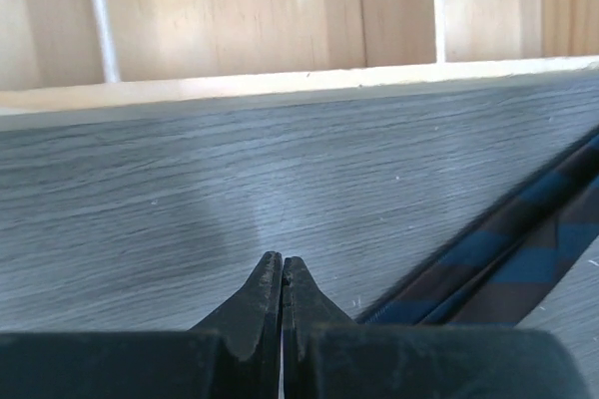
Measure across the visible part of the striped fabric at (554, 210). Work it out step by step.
Real span ≈ 5.1 cm
Edges: (529, 180), (585, 248)
Span in the image = √((585 - 529)² + (248 - 180)²) = 88 px
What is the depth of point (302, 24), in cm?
17.7
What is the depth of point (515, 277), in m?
0.226
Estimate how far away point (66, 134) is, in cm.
15.4
